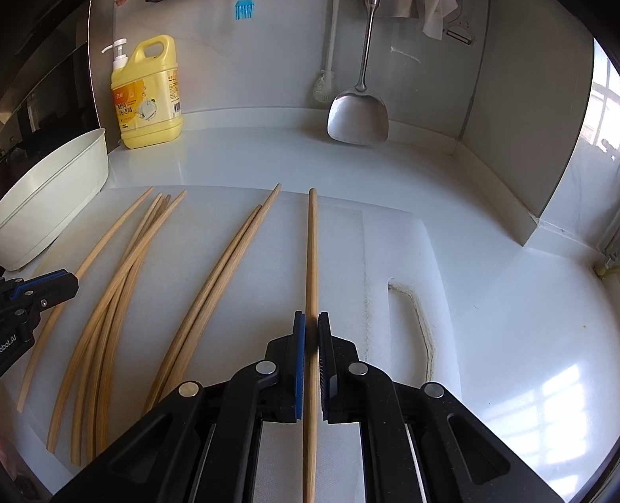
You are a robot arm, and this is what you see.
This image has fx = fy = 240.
Which one is closer up, the spot at (125, 150) or the spot at (514, 272)? Tell me briefly.
Answer:
The spot at (514, 272) is in front.
How far from the camera would you say the spot at (417, 140) is? Tell me briefly.
Answer:
Close to 15.8 in.
If I'm looking through this camera, how far away is the spot at (185, 203)? Tell me briefly.
Answer:
The spot at (185, 203) sits about 8.1 in away.
